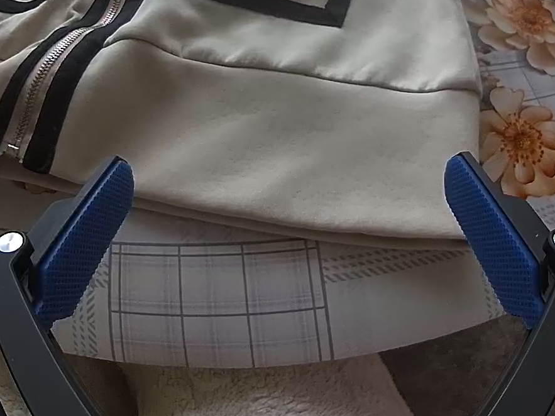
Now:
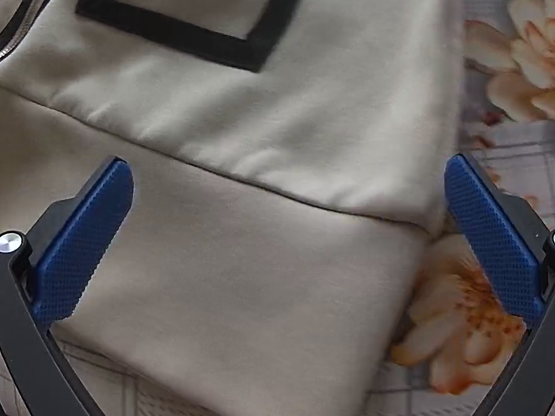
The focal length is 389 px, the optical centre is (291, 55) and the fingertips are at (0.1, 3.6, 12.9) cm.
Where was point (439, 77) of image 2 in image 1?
[458, 20]
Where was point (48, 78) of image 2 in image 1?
[174, 35]
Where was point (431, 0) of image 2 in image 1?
out of view
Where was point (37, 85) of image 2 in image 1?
[169, 40]
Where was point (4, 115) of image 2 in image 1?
[144, 61]
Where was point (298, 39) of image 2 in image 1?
[356, 8]
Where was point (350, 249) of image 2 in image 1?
[443, 106]
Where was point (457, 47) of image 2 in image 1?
[461, 7]
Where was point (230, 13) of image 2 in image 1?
out of view
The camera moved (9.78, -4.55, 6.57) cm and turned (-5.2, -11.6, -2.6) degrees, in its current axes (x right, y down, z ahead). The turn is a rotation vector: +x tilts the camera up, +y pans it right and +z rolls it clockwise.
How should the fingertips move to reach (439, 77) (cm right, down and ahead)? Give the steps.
Match in image 1: (458, 20)
Lens distortion: too large to triangulate
Estimated depth ≈ 14.0 cm
Right of the camera ≈ 5.6 cm
Down from the camera ≈ 0.8 cm
Offset = (right, down, depth) - fingertips = (5.6, 0.8, 14.0) - (0.1, 3.6, 12.9) = (5.5, -2.8, 1.1) cm
Between the fingers? no
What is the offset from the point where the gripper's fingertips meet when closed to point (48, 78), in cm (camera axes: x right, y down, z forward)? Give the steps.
Match in image 1: (174, 35)
Lens distortion: too large to triangulate
Estimated depth ≈ 16.2 cm
Right of the camera ≈ -11.8 cm
Down from the camera ≈ 1.1 cm
Offset = (right, down, depth) - fingertips = (-11.8, 1.1, 16.2) - (0.1, 3.6, 12.9) = (-11.9, -2.5, 3.3) cm
Between the fingers? no
